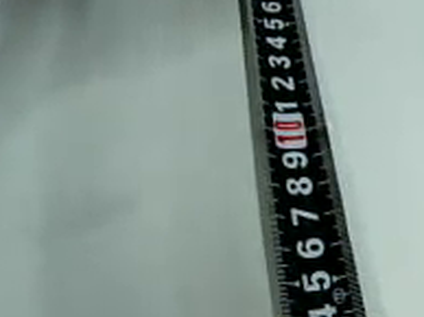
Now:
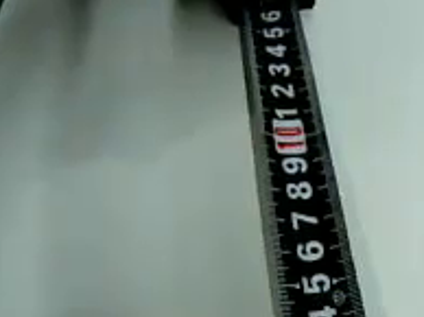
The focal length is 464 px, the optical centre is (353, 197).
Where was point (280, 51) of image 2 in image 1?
out of view
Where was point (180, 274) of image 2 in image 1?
[170, 180]
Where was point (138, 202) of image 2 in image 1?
[136, 118]
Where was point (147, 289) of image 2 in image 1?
[138, 195]
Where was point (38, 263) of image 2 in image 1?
[36, 179]
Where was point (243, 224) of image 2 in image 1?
[232, 134]
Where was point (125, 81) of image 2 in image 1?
[130, 18]
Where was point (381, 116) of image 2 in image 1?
[364, 43]
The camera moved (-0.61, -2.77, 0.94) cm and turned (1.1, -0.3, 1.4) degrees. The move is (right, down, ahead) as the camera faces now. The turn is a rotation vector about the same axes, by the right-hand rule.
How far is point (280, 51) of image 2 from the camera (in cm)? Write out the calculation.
Match in image 1: out of view, so can't triangulate
Depth ≈ 15.8 cm
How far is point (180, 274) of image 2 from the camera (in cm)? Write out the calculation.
Match in image 1: (170, 180)
Lens distortion: too large to triangulate
Depth ≈ 14.8 cm
